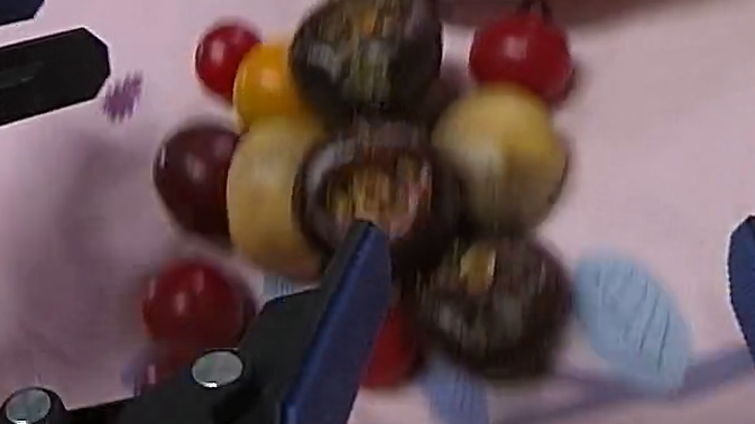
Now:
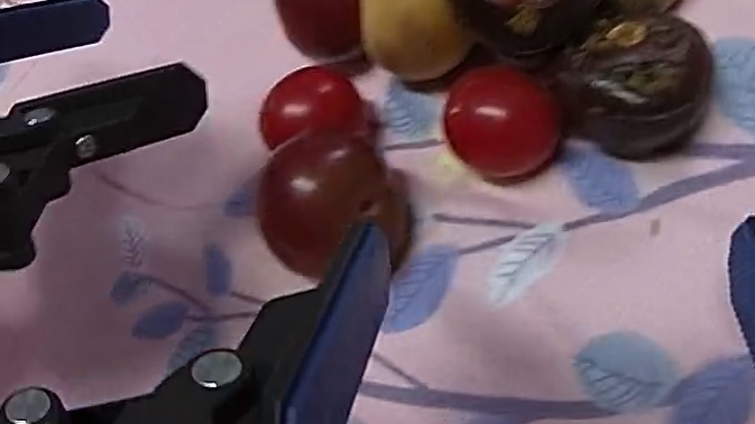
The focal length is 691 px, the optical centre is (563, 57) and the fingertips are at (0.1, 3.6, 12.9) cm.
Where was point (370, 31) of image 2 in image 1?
[237, 237]
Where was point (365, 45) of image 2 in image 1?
[234, 246]
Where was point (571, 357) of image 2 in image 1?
out of view
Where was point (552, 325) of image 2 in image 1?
out of view
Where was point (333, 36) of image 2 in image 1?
[209, 225]
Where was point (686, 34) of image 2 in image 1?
[540, 265]
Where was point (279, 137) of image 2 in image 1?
[161, 331]
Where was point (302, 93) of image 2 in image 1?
[180, 287]
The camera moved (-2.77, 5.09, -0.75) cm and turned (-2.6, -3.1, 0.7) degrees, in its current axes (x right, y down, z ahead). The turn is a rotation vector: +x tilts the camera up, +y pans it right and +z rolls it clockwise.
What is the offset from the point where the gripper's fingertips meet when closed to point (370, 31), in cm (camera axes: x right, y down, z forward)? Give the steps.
Match in image 1: (237, 237)
Lens distortion: too large to triangulate
Estimated depth ≈ 18.9 cm
Right of the camera = (x − centre x) × depth ÷ focal length = (370 − 563) × 18.9 ÷ 691 = -5.3 cm
Down from the camera = (y − centre y) × depth ÷ focal length = (31 − 57) × 18.9 ÷ 691 = -0.7 cm
From the fingertips = (right, down, depth) − fingertips = (-5.3, -0.7, 18.9) − (0.1, 3.6, 12.9) = (-5.4, -4.3, 6.0) cm
Would closing now pinch that exact spot? no
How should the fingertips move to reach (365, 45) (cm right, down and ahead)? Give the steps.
Match in image 1: (234, 246)
Lens distortion: too large to triangulate
Estimated depth ≈ 19.4 cm
Right of the camera = (x − centre x) × depth ÷ focal length = (365 − 563) × 19.4 ÷ 691 = -5.6 cm
Down from the camera = (y − centre y) × depth ÷ focal length = (45 − 57) × 19.4 ÷ 691 = -0.3 cm
From the fingertips = (right, down, depth) − fingertips = (-5.6, -0.3, 19.4) − (0.1, 3.6, 12.9) = (-5.7, -3.9, 6.5) cm
Would closing now pinch that exact spot? no
